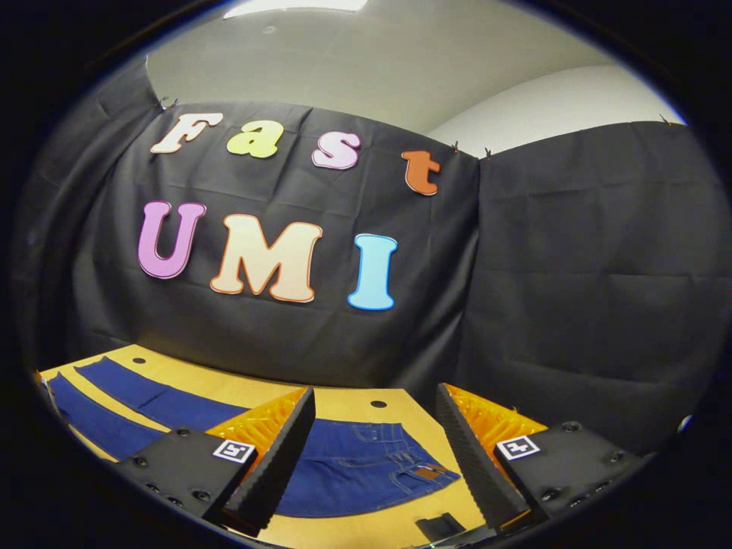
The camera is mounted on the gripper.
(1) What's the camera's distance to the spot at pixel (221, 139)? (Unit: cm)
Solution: ~71.2 cm
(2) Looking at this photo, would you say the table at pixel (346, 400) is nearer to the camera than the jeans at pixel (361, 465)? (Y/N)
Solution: N
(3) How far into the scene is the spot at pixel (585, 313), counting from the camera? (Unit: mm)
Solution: ~584 mm
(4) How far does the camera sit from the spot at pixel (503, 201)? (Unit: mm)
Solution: ~1017 mm
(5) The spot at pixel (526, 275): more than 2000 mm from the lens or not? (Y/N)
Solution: N
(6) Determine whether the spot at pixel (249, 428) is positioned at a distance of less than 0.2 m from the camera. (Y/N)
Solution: Y
